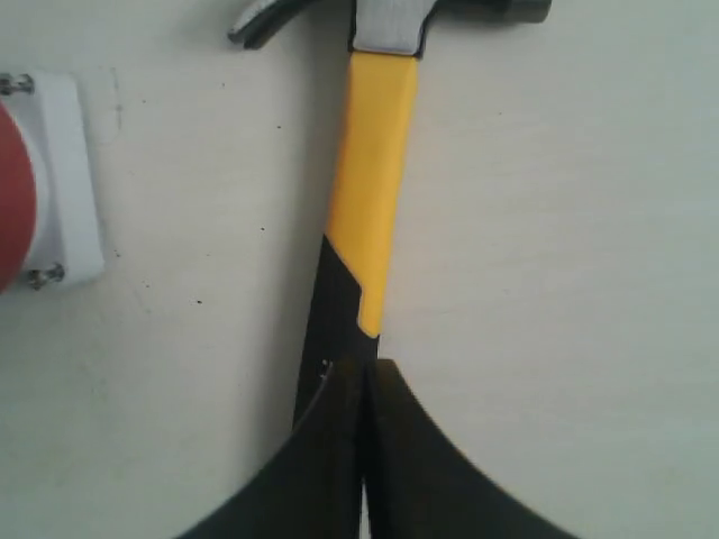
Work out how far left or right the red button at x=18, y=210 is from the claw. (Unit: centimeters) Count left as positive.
12.4
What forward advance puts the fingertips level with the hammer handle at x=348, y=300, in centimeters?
9.0
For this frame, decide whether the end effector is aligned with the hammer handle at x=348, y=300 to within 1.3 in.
yes
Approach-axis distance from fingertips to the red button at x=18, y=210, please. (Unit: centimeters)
9.6
